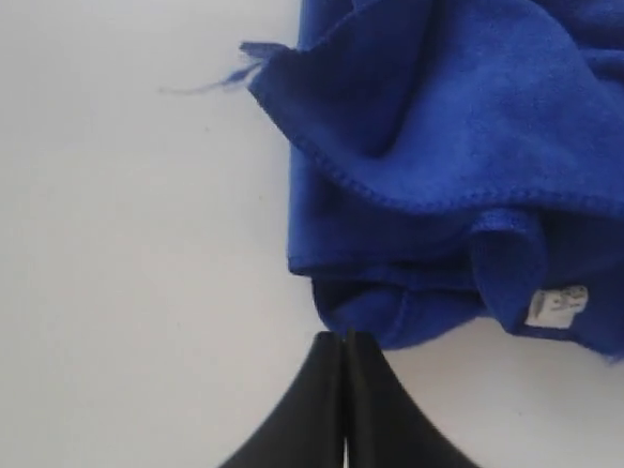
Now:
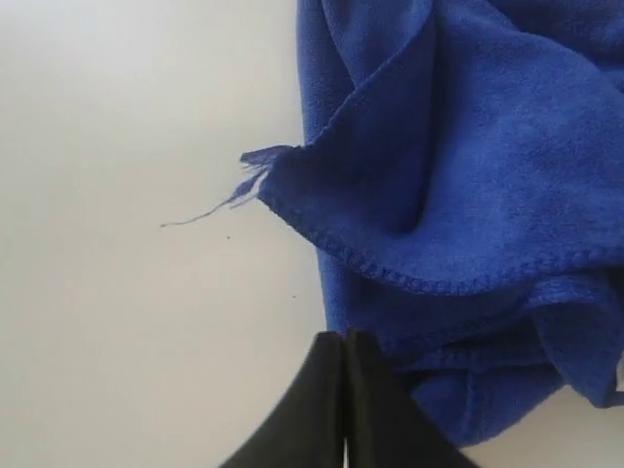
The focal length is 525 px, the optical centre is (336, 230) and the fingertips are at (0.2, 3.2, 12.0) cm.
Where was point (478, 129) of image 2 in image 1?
[459, 73]
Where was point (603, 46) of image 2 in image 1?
[583, 23]
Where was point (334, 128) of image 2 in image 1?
[330, 41]
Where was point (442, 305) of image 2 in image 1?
[395, 225]
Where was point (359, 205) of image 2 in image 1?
[339, 120]
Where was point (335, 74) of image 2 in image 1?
out of view
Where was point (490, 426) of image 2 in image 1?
[413, 336]
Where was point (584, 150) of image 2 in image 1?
[545, 108]
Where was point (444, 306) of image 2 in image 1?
[397, 227]
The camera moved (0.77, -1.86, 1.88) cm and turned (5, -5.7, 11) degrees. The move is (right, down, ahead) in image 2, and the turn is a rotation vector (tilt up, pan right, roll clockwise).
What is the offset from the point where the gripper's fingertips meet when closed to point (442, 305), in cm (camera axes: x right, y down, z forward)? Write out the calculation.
Match in image 1: (395, 225)
Lens distortion: small
Without the rotation = (395, 225) rotated by (-5, 5.7, -11) degrees = (451, 254)
Disparity in y = 254 − 305 = -51 px
Pixels from centre = 254 − 230 = 24 px
Depth = (focal length × move down − pixels from centre × move ahead) ÷ disparity = (525 × (-1.86) − 24 × 1.88) ÷ (-51) = (-976.5 − 45.12) ÷ (-51) = -1021.62 ÷ (-51) = 20.0 cm
Right of the camera = (x − centre x) × depth ÷ focal length = (442 − 336) × 20.0 ÷ 525 = 4.0 cm
Down from the camera = (y − centre y) × depth ÷ focal length = (305 − 230) × 20.0 ÷ 525 = 2.9 cm
Offset = (right, down, depth) − fingertips = (4.0, 2.9, 20.0) − (0.2, 3.2, 12.0) = (3.8, -0.3, 8.0) cm
Between the fingers? no
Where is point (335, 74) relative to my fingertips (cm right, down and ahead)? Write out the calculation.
Match in image 1: out of view, so can't triangulate
Estimated depth ≈ 24.2 cm
Right of the camera = (x − centre x) × depth ÷ focal length = (335 − 336) × 24.2 ÷ 525 = 0.0 cm
Down from the camera = (y − centre y) × depth ÷ focal length = (74 − 230) × 24.2 ÷ 525 = -7.2 cm
Offset = (right, down, depth) − fingertips = (0.0, -7.2, 24.2) − (0.2, 3.2, 12.0) = (-0.2, -10.4, 12.2) cm
Between the fingers? no
